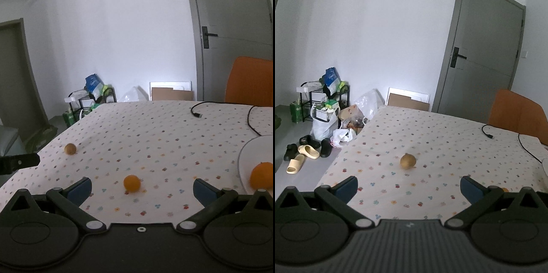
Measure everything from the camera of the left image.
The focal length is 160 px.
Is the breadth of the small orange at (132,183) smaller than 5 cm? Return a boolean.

true

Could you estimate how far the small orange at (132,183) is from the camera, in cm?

about 22.1 cm

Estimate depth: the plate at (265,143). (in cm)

about 21.9 cm

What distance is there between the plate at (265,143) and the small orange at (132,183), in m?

about 0.237 m

